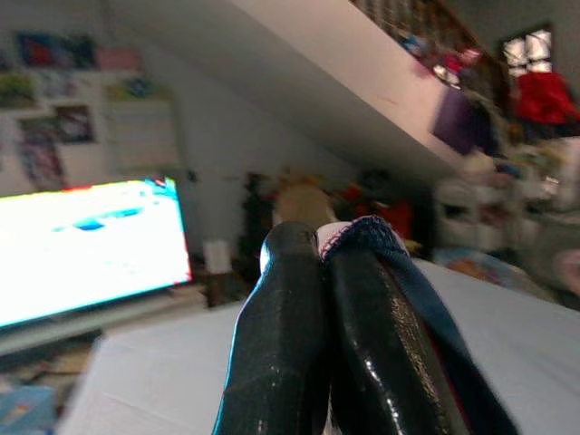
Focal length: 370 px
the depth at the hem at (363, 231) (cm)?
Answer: 8.2 cm
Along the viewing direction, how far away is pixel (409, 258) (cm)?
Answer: 8.6 cm
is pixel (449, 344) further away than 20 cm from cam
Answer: no
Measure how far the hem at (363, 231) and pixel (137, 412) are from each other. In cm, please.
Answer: 49.1 cm
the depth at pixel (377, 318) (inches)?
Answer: 2.4 in
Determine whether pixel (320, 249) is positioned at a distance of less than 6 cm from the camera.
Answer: no
